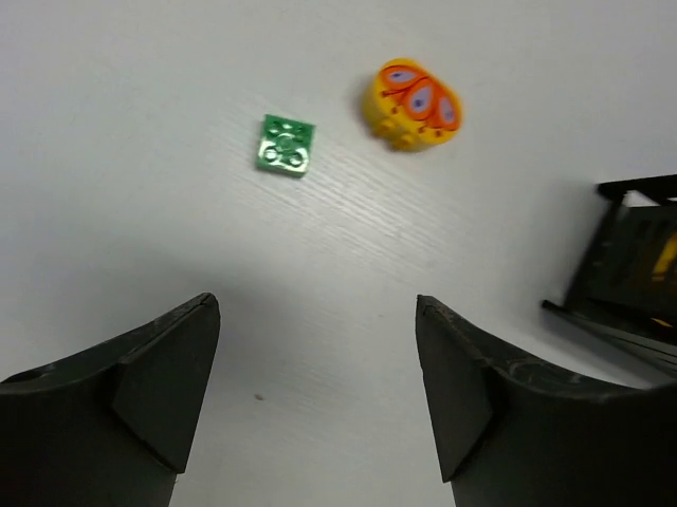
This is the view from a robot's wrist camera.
To make the green lego brick near x=286, y=137 bump the orange-yellow rounded lego near x=413, y=110 by a sideways shove, should the shove go leftward or rightward, as the camera sees it?
=> Rightward
Which side of the orange-yellow rounded lego near x=413, y=110 do I put my fingers on to slide it farther from the gripper, left or right, in the camera view?
=> Left
